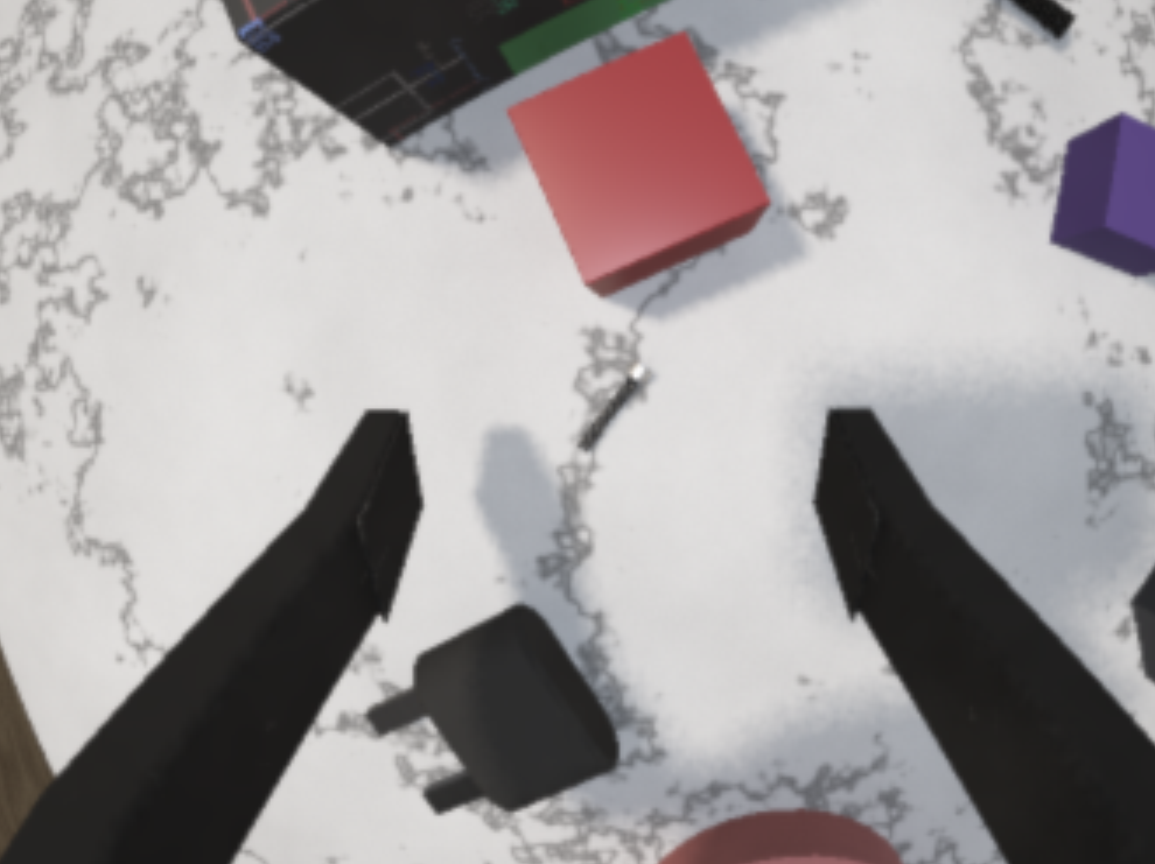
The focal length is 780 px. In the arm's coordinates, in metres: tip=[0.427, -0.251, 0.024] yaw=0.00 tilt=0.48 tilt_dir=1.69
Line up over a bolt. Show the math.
Bolt: pixel (614, 404)
Where the gripper would land: (627, 439)
Offset right in the image ≈ -0.003 m
Offset up in the image ≈ 0.007 m
Image right, in the arm's axes = (cos(yaw), sin(yaw)) = (cos(0.00), sin(0.00)) = (1.000, 0.000)
Image up, in the arm's axes = (-sin(yaw), cos(yaw)) = (0.000, 1.000)
Move = offset right × image right + offset up × image up = -0.003 × (1.000, 0.000) + 0.007 × (0.000, 1.000) = (-0.003, 0.007) m
New position = tip + move = (0.427, -0.251) + (-0.003, 0.007) = (0.424, -0.244) m
Distance to move = √((-0.003)² + 0.007²) = 0.008 m
Lined up before moving (within 0.02 m)? 0.008 < 0.02, so yes
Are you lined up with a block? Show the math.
Block: pixel (638, 166)
Where the gripper would land: (627, 439)
Offset right in the image ≈ 0.003 m
Offset up in the image ≈ 0.047 m
Image right, in the arm's axes = (cos(yaw), sin(yaw)) = (cos(0.00), sin(0.00)) = (1.000, 0.000)
Image up, in the arm's axes = (-sin(yaw), cos(yaw)) = (0.000, 1.000)
Move = offset right × image right + offset up × image up = 0.003 × (1.000, 0.000) + 0.047 × (0.000, 1.000) = (0.003, 0.047) m
New position = tip + move = (0.427, -0.251) + (0.003, 0.047) = (0.430, -0.204) m
Distance to move = √(0.003² + 0.047²) = 0.047 m
Lined up (within 0.02 m)? 0.047 ≥ 0.02, so no
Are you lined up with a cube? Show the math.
Cube: pixel (1132, 197)
Where the gripper would land: (627, 439)
Offset right in the image ≈ 0.097 m
Offset up in the image ≈ 0.047 m
Image right, in the arm's axes = (cos(yaw), sin(yaw)) = (cos(0.00), sin(0.00)) = (1.000, 0.000)
Image up, in the arm's axes = (-sin(yaw), cos(yaw)) = (0.000, 1.000)
Move = offset right × image right + offset up × image up = 0.097 × (1.000, 0.000) + 0.047 × (0.000, 1.000) = (0.097, 0.047) m
New position = tip + move = (0.427, -0.251) + (0.097, 0.047) = (0.524, -0.204) m
Distance to move = √(0.097² + 0.047²) = 0.108 m
Lined up (within 0.02 m)? 0.108 ≥ 0.02, so no
